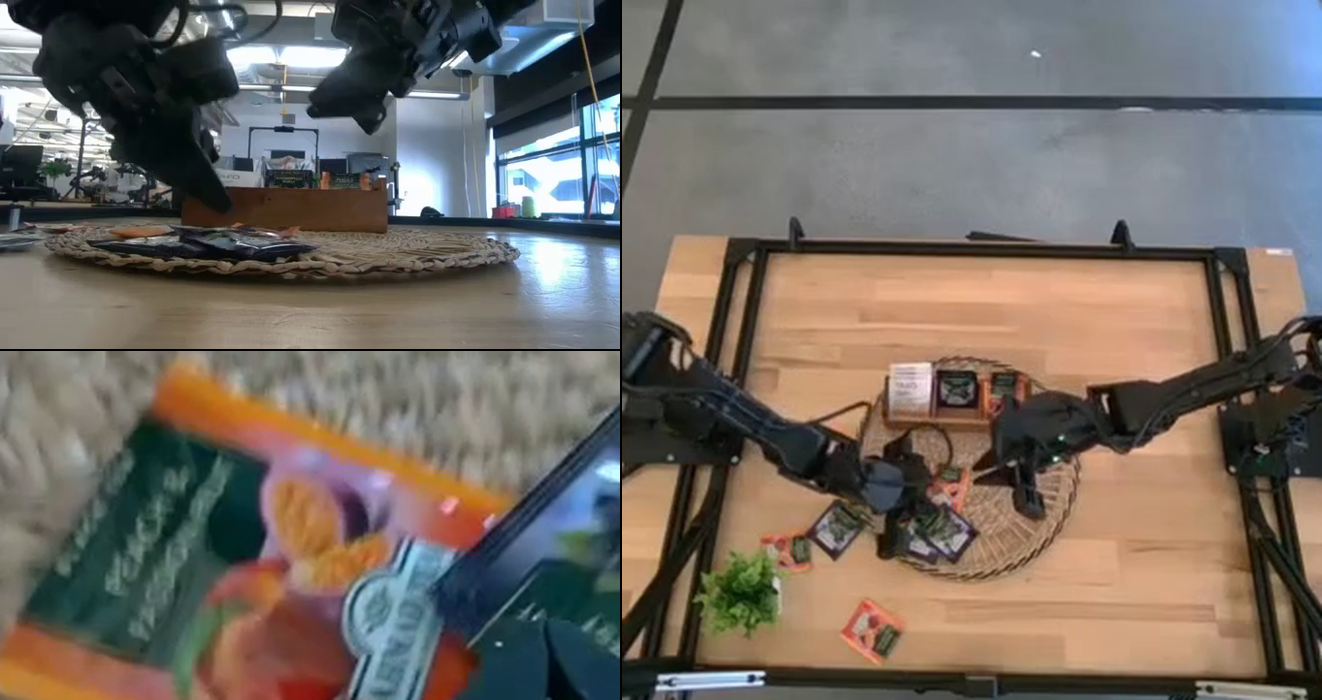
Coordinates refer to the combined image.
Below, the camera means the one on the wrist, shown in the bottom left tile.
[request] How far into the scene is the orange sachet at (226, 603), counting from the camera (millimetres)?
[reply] 128 mm
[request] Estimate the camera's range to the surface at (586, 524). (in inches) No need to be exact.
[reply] 5 in
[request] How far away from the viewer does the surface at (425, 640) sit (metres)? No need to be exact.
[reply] 0.13 m
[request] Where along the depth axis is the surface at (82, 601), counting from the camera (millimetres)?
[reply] 128 mm
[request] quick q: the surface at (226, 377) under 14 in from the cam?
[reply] Yes
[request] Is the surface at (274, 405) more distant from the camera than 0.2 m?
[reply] No
